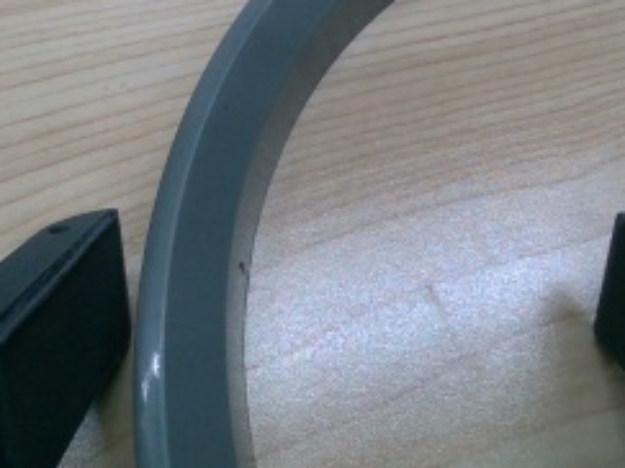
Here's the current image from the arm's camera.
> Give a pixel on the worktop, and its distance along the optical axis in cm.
[487, 171], 11.5 cm
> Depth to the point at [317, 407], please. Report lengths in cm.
9.5
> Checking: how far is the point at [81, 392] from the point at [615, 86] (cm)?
12.5
